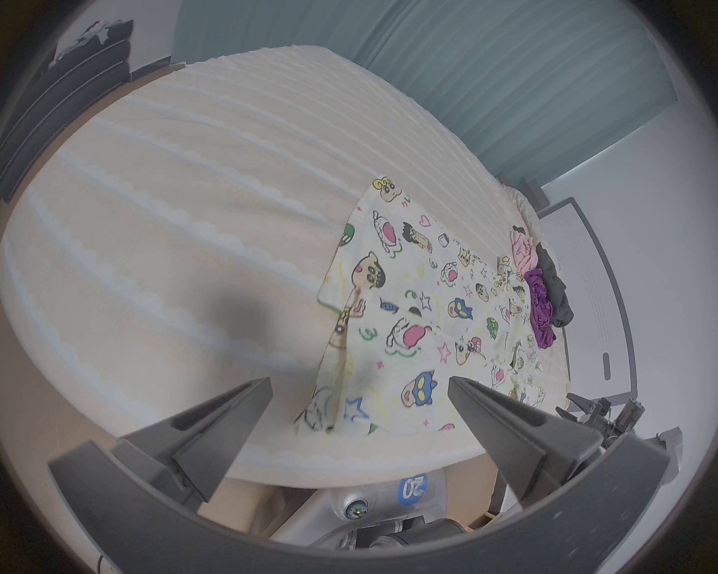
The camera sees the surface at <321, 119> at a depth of 29 cm.
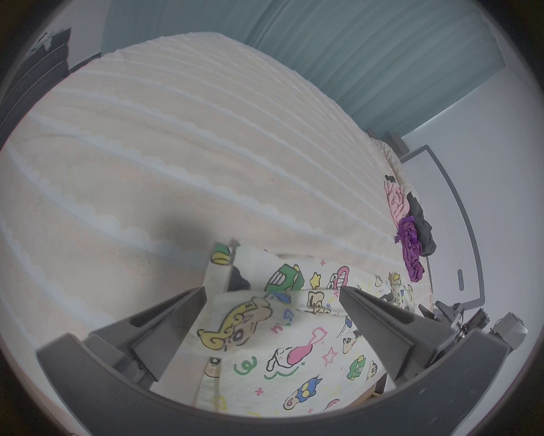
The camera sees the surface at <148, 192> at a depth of 12 cm.
